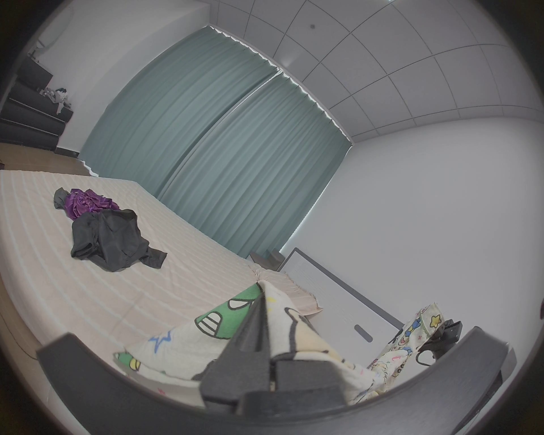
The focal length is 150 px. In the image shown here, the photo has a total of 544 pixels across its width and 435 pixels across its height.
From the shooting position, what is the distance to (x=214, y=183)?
1.71 metres

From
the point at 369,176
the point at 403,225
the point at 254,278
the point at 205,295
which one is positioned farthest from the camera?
the point at 369,176

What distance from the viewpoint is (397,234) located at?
2.876ft

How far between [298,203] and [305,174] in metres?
0.44

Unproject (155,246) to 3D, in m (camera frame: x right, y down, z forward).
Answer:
(-0.644, 0.159, 0.681)

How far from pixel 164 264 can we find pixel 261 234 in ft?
4.77

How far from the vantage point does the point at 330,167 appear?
7.122 feet

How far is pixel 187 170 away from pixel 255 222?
3.537ft

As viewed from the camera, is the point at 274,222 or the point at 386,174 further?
the point at 274,222

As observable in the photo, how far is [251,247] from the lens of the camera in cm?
200.5

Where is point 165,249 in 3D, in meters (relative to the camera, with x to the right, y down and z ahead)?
(-0.613, 0.184, 0.730)

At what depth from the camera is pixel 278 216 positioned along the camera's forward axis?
2049 mm

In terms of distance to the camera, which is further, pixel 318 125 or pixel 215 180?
pixel 318 125

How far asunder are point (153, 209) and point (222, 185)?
2.821ft

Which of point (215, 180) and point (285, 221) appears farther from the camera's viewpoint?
point (285, 221)

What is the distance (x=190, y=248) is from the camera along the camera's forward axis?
97.6cm

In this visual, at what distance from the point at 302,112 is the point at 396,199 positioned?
5.818 feet

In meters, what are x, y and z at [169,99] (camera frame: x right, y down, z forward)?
(-1.313, -1.525, 1.322)

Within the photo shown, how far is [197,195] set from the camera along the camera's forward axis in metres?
1.67

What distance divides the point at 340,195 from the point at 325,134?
108.5cm

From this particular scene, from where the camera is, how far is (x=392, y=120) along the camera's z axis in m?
1.36

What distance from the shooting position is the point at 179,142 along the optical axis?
148.8 centimetres

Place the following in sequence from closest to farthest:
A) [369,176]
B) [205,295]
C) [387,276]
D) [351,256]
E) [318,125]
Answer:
[205,295] → [387,276] → [351,256] → [369,176] → [318,125]
